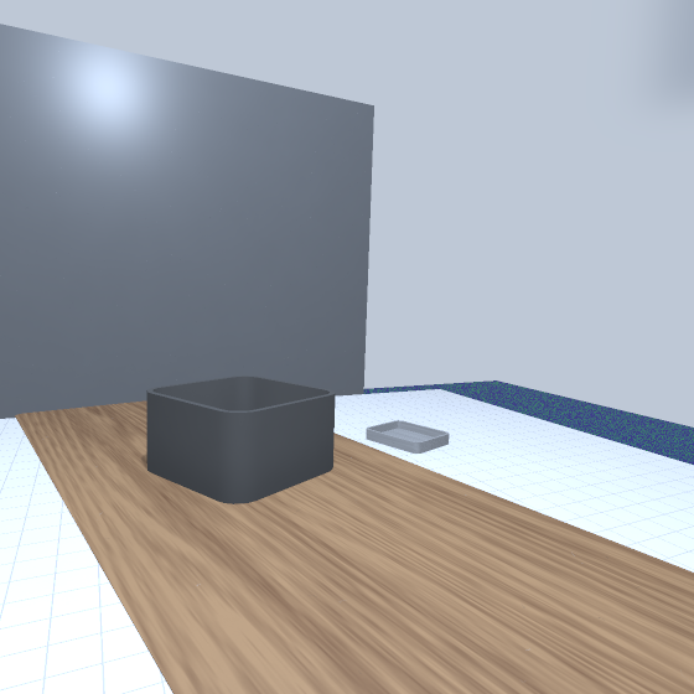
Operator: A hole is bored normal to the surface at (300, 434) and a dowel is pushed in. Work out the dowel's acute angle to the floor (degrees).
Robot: 0
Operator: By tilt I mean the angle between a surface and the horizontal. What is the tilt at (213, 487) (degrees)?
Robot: 90
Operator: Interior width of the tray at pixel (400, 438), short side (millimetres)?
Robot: 51
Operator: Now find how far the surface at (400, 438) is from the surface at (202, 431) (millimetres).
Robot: 202
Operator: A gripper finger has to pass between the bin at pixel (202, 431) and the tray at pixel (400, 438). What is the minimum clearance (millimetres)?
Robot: 79
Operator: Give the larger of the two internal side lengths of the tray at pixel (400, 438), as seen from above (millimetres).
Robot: 63
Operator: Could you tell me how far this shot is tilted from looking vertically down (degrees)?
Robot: 84
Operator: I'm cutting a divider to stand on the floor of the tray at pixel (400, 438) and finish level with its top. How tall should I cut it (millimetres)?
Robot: 8
